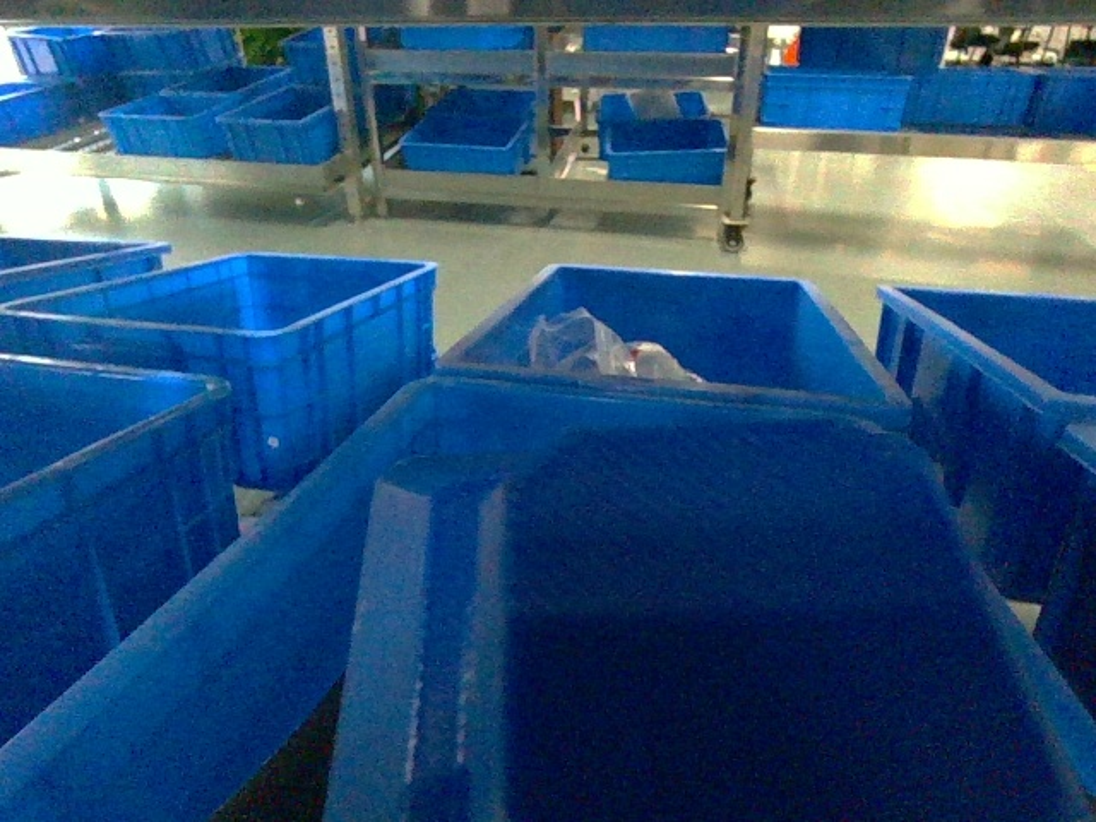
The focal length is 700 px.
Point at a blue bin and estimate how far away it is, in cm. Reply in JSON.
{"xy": [793, 355], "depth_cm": 86.2}
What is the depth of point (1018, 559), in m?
0.494
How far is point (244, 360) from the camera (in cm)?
61.4
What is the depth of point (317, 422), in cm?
69.8
